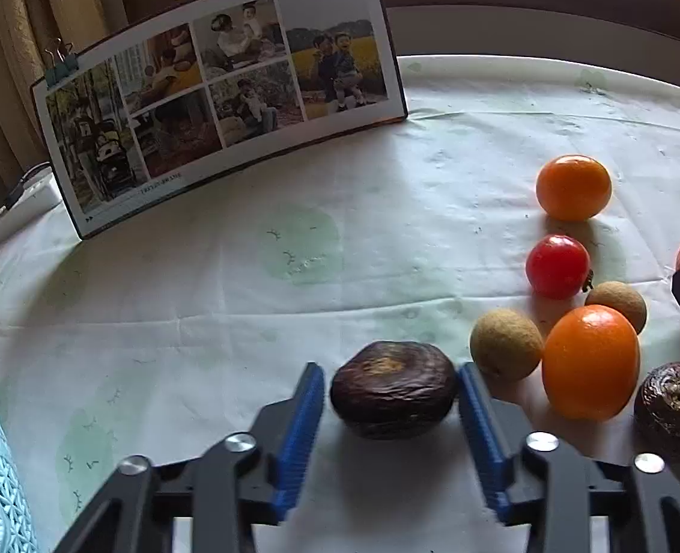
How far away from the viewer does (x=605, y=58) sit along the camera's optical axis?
48.5 cm

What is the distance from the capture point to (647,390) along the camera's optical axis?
9.3 centimetres

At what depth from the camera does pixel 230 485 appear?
0.065 meters

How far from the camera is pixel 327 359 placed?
14.7 centimetres

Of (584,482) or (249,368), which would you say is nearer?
(584,482)

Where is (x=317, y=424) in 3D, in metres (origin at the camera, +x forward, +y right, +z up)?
(0.107, -0.008, -0.045)

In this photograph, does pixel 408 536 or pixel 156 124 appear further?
pixel 156 124

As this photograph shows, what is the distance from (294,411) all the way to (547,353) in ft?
0.276

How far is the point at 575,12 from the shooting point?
1.476 ft

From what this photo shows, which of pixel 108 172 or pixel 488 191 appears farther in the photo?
pixel 108 172

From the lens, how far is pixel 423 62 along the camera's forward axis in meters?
0.325

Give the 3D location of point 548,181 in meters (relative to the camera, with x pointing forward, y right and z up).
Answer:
(0.165, 0.107, 0.050)

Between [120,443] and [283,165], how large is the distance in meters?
0.210

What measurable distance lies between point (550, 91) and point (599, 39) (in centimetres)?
42.0

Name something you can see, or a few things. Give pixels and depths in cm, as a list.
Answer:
- stiff photo board [223, 85]: 24.0 cm
- wrinkled dark fruit [391, 388]: 10.4 cm

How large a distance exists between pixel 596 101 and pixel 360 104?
0.805 ft

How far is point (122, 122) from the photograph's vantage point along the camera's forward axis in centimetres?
23.1

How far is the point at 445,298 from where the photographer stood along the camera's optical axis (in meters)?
0.156
